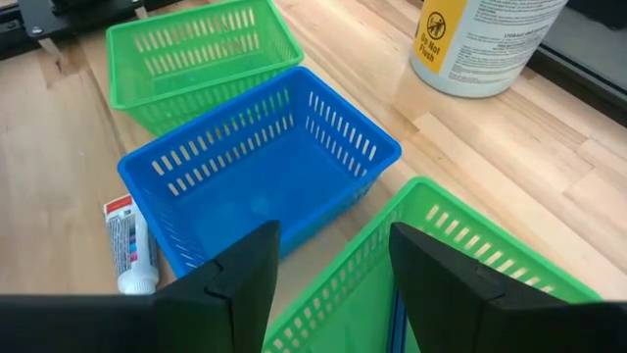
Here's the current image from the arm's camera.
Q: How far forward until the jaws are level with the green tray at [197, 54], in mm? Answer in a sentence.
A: Measured along the approach axis, the fingertips are short of the green tray at [197, 54] by 256 millimeters.
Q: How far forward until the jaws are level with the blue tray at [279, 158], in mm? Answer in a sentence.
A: Measured along the approach axis, the fingertips are short of the blue tray at [279, 158] by 164 millimeters.
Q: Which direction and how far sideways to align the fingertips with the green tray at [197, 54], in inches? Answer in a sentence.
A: The left-right offset of the green tray at [197, 54] with respect to the end effector is 5 inches left.
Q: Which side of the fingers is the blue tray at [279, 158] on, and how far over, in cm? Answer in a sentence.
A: Taken left-right from the claw, the blue tray at [279, 158] is located 4 centimeters left.
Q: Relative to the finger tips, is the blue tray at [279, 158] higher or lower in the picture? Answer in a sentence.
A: In the picture, the blue tray at [279, 158] appears higher than the finger tips.
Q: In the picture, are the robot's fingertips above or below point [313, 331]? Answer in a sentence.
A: In the picture, the robot's fingertips are above point [313, 331].
